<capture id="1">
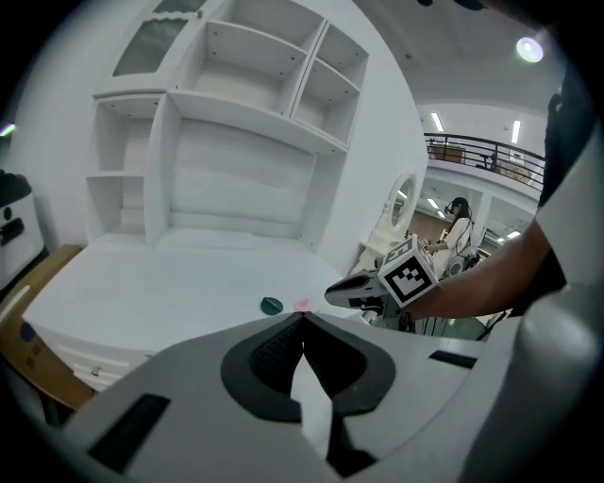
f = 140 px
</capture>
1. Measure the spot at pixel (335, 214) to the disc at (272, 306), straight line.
825 millimetres
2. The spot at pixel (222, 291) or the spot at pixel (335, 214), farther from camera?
the spot at pixel (335, 214)
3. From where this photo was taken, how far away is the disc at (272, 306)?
318 millimetres
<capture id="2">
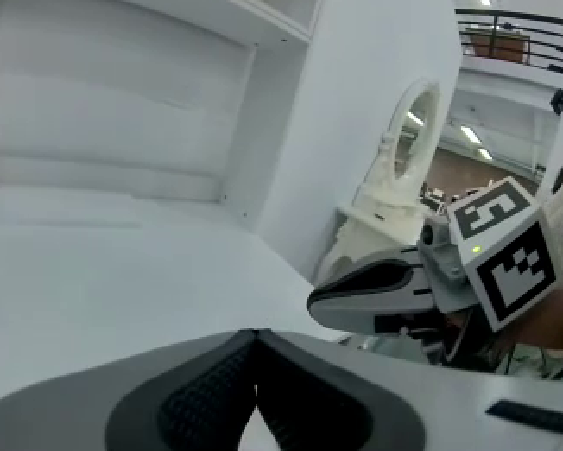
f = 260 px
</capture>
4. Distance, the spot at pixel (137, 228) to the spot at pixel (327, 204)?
944 millimetres
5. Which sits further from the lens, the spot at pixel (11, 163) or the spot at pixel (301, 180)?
the spot at pixel (301, 180)
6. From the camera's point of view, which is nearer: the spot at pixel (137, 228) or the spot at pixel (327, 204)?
the spot at pixel (137, 228)
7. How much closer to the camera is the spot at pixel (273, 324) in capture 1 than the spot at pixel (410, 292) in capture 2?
111 millimetres
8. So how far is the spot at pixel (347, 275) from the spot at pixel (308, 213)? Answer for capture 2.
988 millimetres
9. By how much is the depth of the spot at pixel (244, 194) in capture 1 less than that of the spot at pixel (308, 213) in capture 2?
559 millimetres
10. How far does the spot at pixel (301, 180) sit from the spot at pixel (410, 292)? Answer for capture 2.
928 millimetres
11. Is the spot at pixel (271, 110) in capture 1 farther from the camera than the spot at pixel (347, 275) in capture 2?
yes
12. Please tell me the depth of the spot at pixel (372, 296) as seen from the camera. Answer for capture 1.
216 millimetres
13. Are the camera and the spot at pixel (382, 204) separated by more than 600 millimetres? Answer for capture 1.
yes
